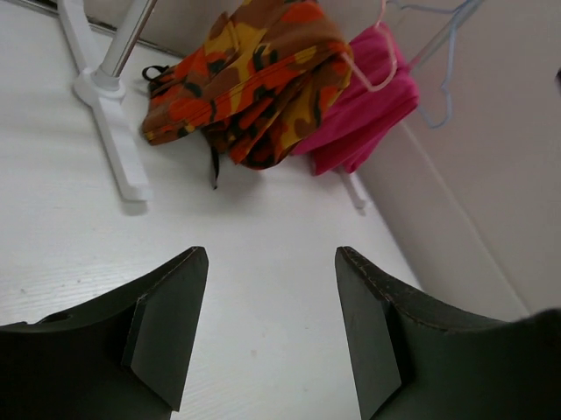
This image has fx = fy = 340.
Along the gripper's pointing direction, the cloth located at column 266, row 76 lies ahead of the fingertips by thirty-one centimetres.
